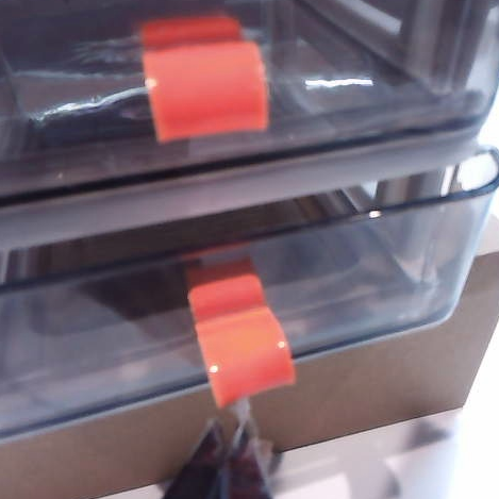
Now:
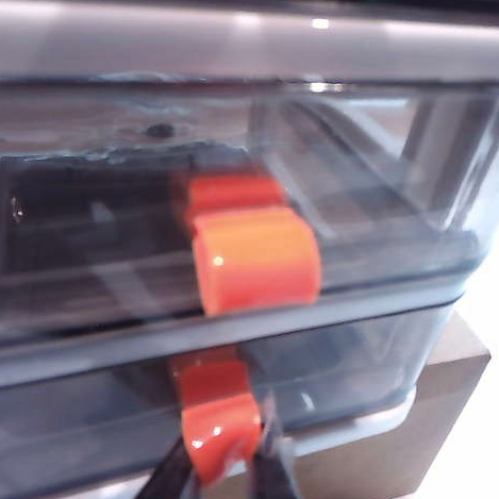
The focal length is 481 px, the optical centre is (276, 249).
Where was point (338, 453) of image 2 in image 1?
[372, 360]
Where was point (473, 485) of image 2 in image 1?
out of view
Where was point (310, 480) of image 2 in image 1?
[347, 389]
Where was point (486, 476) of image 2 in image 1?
out of view
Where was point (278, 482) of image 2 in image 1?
on the gripper
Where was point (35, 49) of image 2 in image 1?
out of view
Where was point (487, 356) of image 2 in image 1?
out of view
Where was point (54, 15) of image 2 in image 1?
out of view
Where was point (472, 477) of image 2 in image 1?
out of view
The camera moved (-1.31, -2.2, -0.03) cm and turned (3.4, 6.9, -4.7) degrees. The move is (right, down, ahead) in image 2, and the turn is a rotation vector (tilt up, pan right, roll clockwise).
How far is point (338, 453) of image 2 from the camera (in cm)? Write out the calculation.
In image 1: (372, 360)
Lens distortion: small
Without the rotation = (372, 360) rotated by (-3.4, -6.9, 4.7) degrees = (303, 394)
Parallax in y = 394 - 453 = -59 px
Pixels from centre = 394 - 249 = 145 px
Depth = (focal length × move down - pixels from centre × move ahead) / parallax = (481 × (-2.2) - 145 × (-0.03)) / (-59) = (-1058.2 - (-4.35)) / (-59) = -1053.85 / (-59) = 17.9 cm
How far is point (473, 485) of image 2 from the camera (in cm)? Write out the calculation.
In image 1: out of view, so can't triangulate
Depth ≈ 23.0 cm
